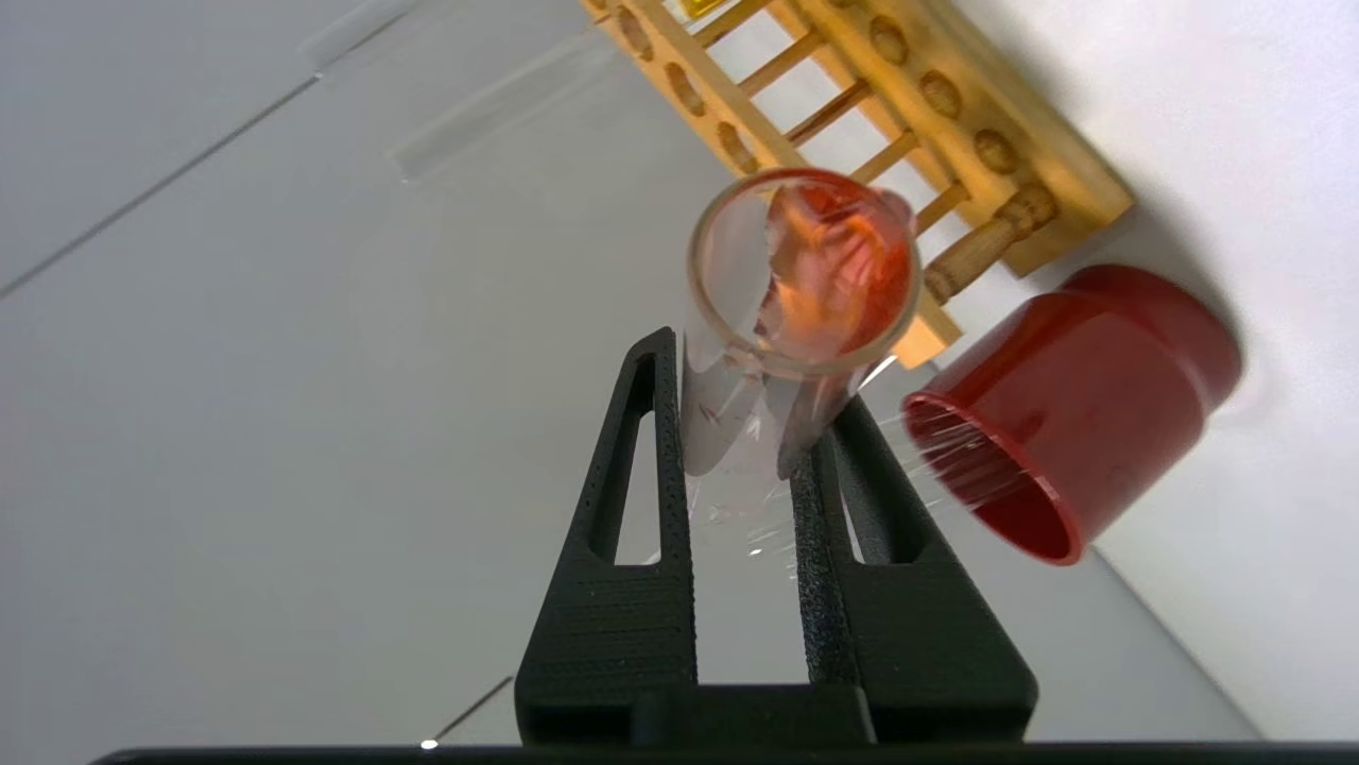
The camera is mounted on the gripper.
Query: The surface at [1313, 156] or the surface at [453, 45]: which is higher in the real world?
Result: The surface at [453, 45]
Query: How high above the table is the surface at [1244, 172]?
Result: Approx. 0.0cm
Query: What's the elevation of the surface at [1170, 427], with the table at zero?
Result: Approx. 4.1cm
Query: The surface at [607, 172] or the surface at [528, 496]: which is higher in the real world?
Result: The surface at [528, 496]
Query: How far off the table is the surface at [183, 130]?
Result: Approx. 28.7cm
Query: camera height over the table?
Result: Approx. 18.5cm
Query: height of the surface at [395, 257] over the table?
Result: Approx. 22.9cm
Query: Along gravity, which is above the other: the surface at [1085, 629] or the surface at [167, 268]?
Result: The surface at [167, 268]
